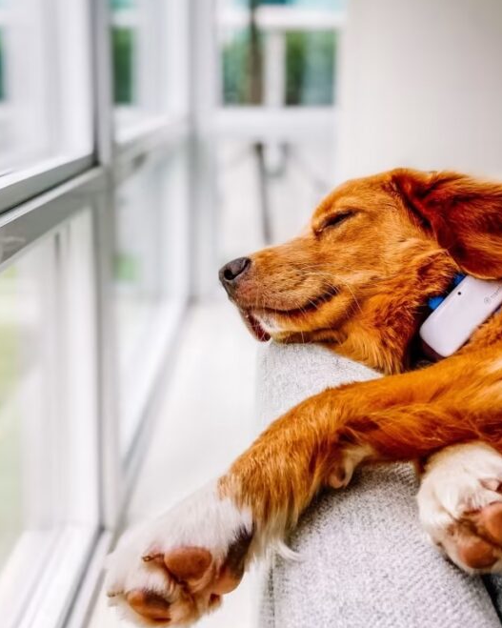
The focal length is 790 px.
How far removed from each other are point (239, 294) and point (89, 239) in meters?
0.85

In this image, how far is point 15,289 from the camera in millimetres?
2855

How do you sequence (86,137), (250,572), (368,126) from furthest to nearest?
(86,137)
(368,126)
(250,572)

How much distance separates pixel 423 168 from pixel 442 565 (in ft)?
0.95

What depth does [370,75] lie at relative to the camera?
894mm

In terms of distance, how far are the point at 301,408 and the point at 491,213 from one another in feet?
0.63

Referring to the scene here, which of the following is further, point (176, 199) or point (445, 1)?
point (176, 199)

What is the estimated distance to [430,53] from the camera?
2.81 ft

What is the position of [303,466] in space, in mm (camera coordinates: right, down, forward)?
(35, 102, 541)

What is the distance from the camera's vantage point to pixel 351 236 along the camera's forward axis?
1.93 ft

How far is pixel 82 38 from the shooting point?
1356 mm

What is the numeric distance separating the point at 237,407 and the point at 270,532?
332mm

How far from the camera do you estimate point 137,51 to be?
9.71 ft

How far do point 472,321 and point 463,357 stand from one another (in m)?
0.03

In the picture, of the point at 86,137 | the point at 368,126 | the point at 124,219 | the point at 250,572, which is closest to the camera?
the point at 250,572

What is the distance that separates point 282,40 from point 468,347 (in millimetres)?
704

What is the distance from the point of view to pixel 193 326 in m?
1.46

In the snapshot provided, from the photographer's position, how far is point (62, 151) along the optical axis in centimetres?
143

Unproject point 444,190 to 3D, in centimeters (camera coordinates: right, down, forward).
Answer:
(14, -9, 58)

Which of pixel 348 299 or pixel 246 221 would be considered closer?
pixel 348 299

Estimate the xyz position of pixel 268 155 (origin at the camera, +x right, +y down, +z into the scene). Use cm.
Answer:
(2, -20, 100)

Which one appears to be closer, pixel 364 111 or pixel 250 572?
pixel 250 572

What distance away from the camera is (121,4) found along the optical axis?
208cm
